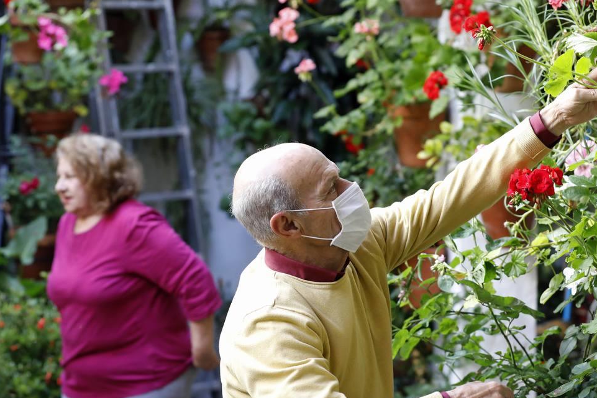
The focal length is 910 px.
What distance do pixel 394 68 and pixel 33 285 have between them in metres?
1.90

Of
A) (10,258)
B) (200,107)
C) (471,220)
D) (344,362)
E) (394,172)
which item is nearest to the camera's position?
(344,362)

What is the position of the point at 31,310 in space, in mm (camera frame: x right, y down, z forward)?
(-1115, 468, 3791)

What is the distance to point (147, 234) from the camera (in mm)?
3093

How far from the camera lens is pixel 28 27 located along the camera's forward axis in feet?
14.5

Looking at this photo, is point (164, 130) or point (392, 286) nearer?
point (392, 286)

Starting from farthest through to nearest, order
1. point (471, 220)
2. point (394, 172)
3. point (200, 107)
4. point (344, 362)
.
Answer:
point (200, 107) → point (394, 172) → point (471, 220) → point (344, 362)

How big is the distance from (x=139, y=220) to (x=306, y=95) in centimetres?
209

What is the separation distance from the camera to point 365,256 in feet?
6.10

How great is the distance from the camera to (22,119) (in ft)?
16.7

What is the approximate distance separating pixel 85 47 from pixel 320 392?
3.46 meters

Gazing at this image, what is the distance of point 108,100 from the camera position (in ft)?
16.3

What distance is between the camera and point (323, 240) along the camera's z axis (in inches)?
67.3

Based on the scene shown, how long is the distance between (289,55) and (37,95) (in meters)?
1.37

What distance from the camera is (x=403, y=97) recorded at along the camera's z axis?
3.17 metres

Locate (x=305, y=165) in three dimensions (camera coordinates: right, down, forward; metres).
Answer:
(0.01, -0.06, 1.71)

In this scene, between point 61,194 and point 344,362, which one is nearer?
point 344,362

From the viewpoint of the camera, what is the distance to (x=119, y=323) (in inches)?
122

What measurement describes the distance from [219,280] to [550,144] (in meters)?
3.51

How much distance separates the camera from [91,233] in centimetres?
316

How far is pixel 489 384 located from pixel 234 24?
4.07 metres

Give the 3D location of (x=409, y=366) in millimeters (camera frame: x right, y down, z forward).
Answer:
(463, 696, 3752)

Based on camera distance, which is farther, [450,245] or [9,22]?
[9,22]
